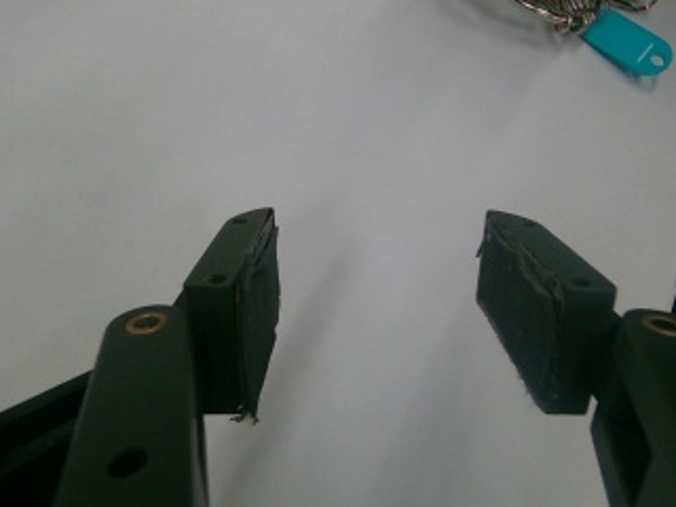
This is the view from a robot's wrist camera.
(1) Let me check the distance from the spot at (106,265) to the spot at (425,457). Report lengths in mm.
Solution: I'd say 123 millimeters.
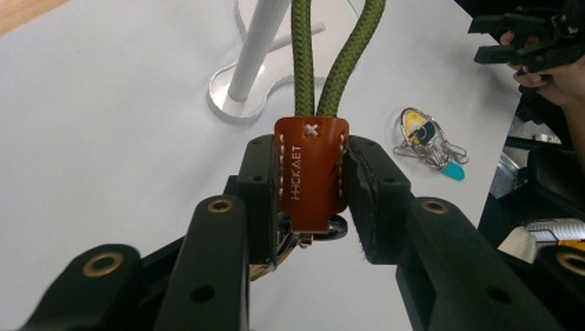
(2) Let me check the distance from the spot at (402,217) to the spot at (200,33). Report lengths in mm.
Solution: I'd say 311 millimeters.
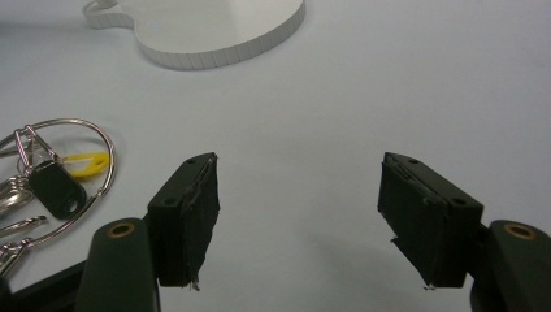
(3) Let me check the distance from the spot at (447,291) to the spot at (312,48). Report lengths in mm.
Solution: I'd say 193 millimeters.
